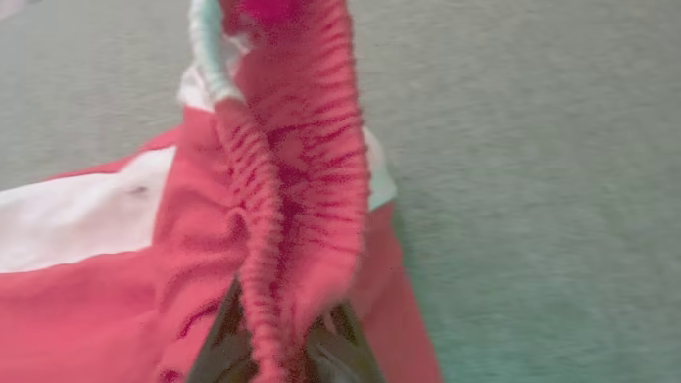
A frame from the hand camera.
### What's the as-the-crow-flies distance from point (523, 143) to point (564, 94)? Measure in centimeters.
2.3 cm

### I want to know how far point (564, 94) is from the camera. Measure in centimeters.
Its depth is about 16.9 cm.

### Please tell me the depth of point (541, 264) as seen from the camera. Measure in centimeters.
Looks like 14.2 cm.

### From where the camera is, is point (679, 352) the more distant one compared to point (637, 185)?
No.

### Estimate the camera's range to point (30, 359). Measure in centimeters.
I'd say 14.8 cm.

